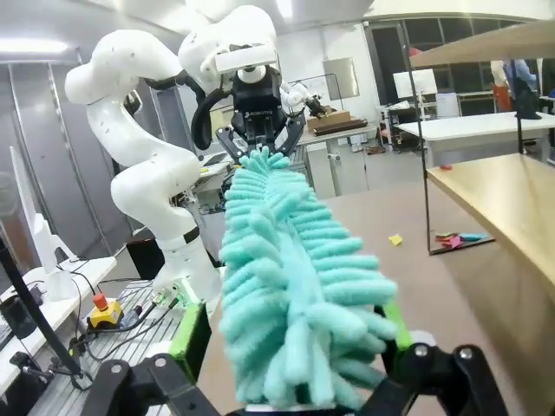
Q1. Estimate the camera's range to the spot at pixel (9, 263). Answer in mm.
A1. 368

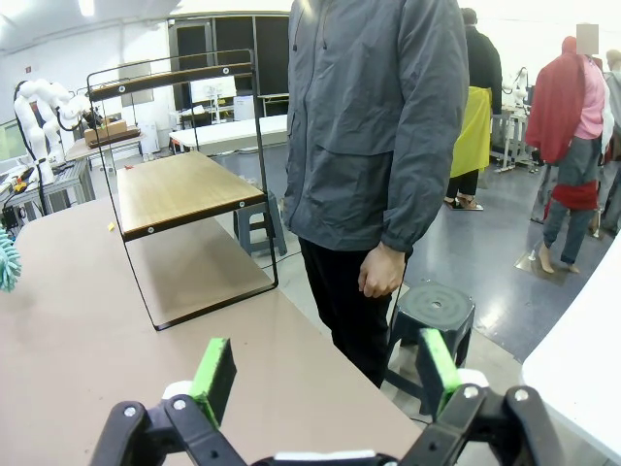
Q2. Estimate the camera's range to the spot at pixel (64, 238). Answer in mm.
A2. 782

